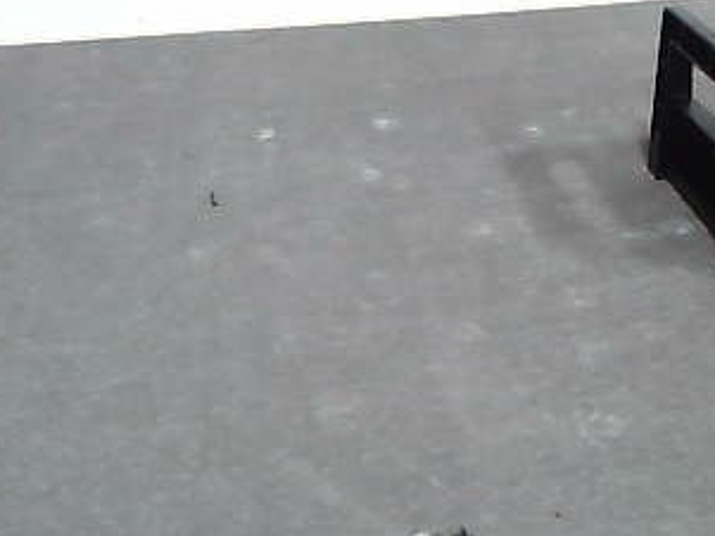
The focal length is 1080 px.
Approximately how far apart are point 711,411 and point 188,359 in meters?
0.18

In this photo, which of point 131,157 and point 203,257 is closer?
point 203,257

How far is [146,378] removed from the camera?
386mm

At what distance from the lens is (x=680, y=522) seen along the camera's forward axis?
303 mm

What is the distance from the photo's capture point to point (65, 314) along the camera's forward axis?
1.405 feet

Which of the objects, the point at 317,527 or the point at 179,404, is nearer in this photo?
the point at 317,527

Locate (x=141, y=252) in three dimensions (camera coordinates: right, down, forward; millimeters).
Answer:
(-92, -6, 473)

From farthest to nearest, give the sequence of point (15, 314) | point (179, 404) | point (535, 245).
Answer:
point (535, 245)
point (15, 314)
point (179, 404)

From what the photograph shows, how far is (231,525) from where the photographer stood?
0.32 meters

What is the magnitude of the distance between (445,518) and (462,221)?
19.9 centimetres

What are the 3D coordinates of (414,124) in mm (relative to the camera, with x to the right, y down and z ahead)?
(31, -78, 592)

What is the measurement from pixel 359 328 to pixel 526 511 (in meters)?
0.12

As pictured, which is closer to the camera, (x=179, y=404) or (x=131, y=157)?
(x=179, y=404)

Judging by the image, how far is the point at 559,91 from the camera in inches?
24.71

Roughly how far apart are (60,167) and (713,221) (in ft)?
1.04

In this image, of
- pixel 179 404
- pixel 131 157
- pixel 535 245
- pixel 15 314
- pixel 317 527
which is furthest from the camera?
pixel 131 157

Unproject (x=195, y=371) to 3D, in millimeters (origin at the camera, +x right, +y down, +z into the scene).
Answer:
(-57, 37, 388)

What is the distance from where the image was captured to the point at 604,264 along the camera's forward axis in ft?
1.45

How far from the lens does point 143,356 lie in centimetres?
39.9

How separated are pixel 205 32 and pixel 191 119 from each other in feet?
0.54

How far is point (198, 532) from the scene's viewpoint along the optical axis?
0.31 metres

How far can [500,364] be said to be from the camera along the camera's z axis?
14.99 inches

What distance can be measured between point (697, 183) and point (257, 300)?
207mm
